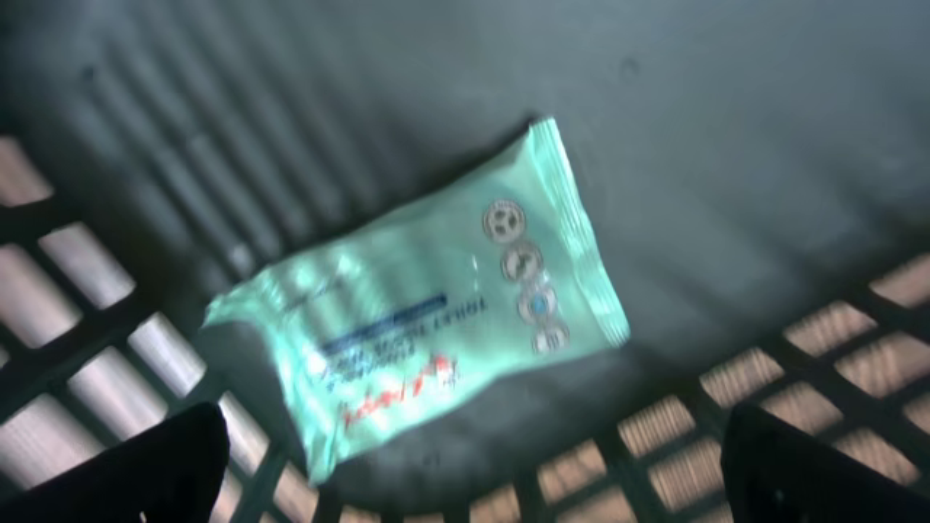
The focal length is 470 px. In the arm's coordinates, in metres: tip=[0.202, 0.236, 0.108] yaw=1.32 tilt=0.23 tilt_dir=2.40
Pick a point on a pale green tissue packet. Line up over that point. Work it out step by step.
Pale green tissue packet: at (459, 297)
Going straight down, the gripper lands at: (443, 311)
Error right in the image ≈ 0.006 m
Error up in the image ≈ 0.005 m
Image right, in the arm's axes = (cos(yaw), sin(yaw)) = (cos(1.32), sin(1.32)) = (0.248, 0.969)
Image up, in the arm's axes = (-sin(yaw), cos(yaw)) = (-0.969, 0.248)
Move = error right · image right + error up · image up = 0.006 · (0.248, 0.969) + 0.005 · (-0.969, 0.248) = (-0.003, 0.007) m
Goal = tip + move = (0.202, 0.236) + (-0.003, 0.007) = (0.199, 0.243) m
Length of the move = √((-0.003)² + 0.007²) = 0.008 m
Lined up before the move (within 0.02 m)? 0.008 < 0.02, so yes
